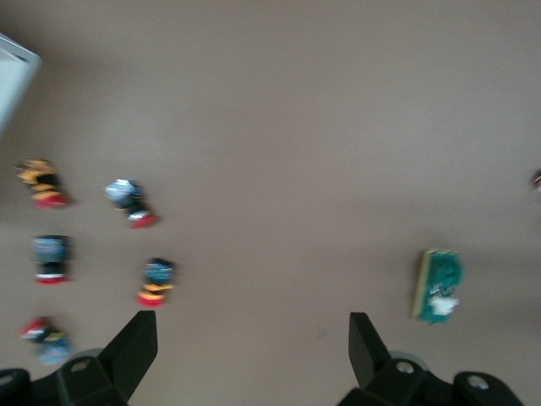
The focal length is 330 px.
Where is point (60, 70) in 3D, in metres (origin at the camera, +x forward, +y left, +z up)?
(0.514, 0.337, 0.215)

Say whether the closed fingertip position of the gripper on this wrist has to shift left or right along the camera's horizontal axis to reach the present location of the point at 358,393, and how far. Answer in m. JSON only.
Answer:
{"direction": "right", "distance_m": 0.033}

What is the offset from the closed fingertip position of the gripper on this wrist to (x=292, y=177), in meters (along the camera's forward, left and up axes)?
(0.383, -0.043, 0.111)

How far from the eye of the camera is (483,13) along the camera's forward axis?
0.521 meters

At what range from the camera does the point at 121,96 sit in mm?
522

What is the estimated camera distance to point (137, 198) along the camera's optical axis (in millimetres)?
533

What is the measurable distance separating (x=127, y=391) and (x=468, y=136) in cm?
60.4

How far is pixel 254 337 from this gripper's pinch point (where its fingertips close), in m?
0.454

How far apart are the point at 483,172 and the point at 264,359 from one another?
19.93 inches

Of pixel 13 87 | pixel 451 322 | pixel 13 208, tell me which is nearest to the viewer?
pixel 13 87

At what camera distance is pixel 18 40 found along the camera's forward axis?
0.506 metres

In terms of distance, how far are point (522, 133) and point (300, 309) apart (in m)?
0.485

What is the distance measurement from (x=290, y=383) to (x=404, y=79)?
0.566m

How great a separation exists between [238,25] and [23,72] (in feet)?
1.121

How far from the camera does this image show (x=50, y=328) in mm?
568

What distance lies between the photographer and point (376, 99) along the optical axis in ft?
1.754

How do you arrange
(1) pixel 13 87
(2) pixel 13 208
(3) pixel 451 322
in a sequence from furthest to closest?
1. (3) pixel 451 322
2. (2) pixel 13 208
3. (1) pixel 13 87

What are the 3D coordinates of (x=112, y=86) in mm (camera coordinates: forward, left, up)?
(520, 258, 192)

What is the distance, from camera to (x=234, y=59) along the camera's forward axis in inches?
20.44

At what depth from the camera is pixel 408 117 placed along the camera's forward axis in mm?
540

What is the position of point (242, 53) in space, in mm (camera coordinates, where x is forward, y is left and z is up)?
(518, 49, 243)

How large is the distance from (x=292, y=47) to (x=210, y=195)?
273 millimetres

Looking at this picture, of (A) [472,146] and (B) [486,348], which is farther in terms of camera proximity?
(B) [486,348]

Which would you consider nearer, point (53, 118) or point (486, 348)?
point (53, 118)

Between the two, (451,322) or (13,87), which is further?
(451,322)

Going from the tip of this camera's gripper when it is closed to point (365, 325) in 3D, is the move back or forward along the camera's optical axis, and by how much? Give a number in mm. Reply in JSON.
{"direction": "back", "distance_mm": 31}

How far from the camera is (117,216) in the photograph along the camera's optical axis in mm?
548
